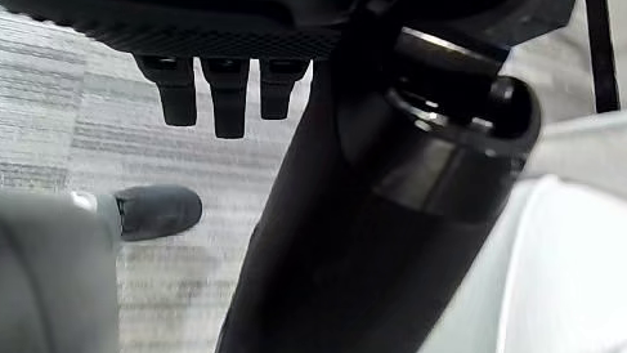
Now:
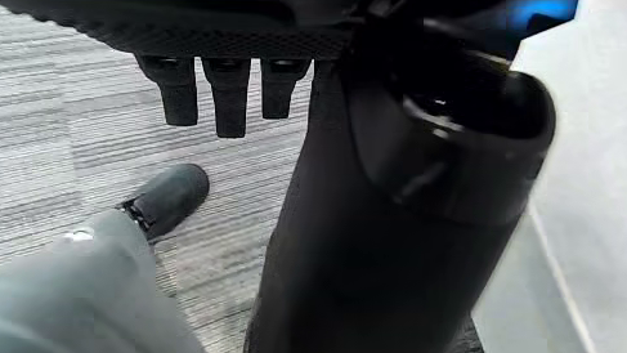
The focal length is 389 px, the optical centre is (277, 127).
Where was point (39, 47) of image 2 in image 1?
hidden
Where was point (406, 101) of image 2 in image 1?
on the gripper
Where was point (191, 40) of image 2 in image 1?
on the gripper
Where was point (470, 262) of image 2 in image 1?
on the gripper
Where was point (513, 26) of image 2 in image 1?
on the gripper
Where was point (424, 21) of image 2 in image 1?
on the gripper
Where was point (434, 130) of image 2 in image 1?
on the gripper
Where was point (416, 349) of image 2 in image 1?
on the gripper
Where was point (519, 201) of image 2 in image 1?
on the gripper
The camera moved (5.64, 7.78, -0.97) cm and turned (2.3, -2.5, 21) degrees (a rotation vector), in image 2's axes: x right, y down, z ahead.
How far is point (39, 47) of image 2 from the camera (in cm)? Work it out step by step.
Match in image 1: hidden, so can't triangulate
Depth by eye ≈ 56.2 cm
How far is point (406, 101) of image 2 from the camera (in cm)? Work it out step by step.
Match in image 1: it moves with the camera, so can't triangulate
Depth by eye ≈ 6.0 cm
